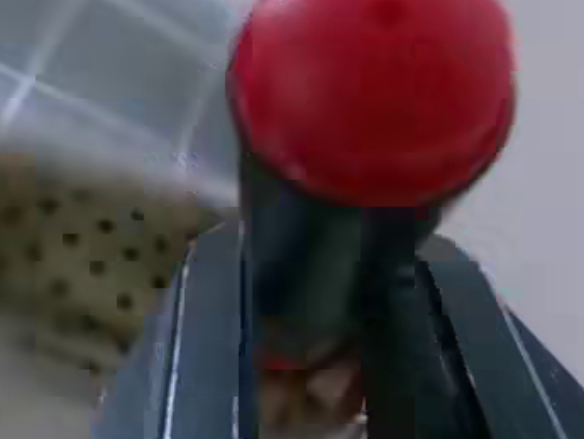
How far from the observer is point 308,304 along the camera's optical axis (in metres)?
0.075

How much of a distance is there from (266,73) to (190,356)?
2.8 centimetres

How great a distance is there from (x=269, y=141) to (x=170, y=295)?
23 mm

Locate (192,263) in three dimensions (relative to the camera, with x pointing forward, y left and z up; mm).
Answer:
(78, 12, -5)

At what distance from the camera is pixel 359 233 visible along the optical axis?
0.063m

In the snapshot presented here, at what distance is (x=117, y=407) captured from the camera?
0.203 ft

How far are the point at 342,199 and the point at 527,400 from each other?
0.026m

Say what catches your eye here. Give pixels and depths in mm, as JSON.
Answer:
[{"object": "red-capped marker", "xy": [369, 68], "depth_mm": 58}]

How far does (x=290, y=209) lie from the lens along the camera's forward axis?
6.3cm

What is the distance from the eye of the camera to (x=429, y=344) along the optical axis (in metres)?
0.070

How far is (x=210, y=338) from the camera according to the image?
67 mm

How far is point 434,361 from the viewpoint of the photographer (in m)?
0.068

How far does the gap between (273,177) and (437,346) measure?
0.025 meters

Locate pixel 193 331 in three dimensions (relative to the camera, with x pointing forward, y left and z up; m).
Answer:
(0.068, 0.010, -0.011)

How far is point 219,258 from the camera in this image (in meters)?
0.079
